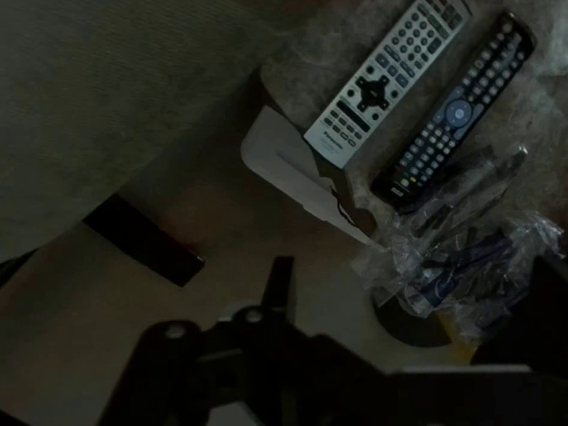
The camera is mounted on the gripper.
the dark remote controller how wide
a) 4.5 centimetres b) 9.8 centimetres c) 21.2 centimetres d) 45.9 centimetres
a) 4.5 centimetres
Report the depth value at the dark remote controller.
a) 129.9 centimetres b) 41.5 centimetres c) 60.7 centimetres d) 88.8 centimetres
b) 41.5 centimetres
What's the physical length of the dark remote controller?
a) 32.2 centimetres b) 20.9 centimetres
b) 20.9 centimetres
